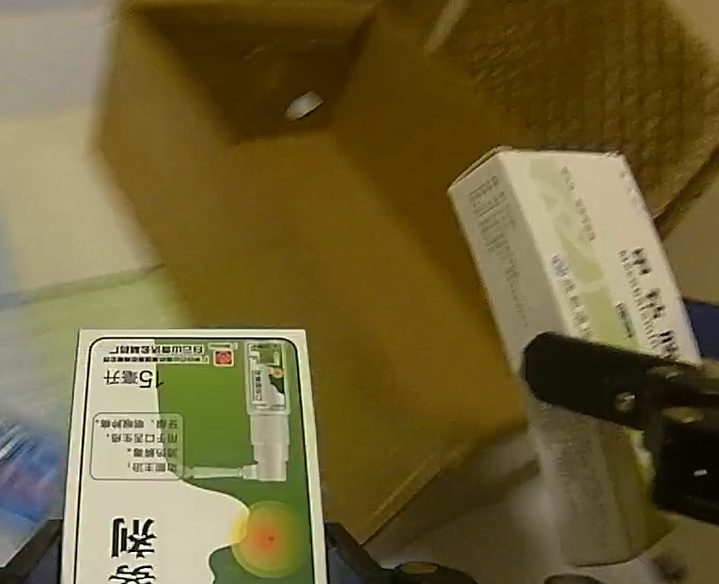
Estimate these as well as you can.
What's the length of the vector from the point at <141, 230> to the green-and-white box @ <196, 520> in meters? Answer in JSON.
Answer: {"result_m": 0.318}
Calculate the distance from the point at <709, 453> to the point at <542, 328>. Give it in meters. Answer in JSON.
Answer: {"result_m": 0.079}
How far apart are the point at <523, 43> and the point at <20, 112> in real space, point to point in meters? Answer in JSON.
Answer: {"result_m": 0.676}
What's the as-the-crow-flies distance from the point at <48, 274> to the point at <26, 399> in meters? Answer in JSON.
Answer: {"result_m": 0.089}
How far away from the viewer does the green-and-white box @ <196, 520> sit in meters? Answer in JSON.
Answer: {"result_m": 0.131}
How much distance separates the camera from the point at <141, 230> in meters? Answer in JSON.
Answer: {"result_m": 0.420}
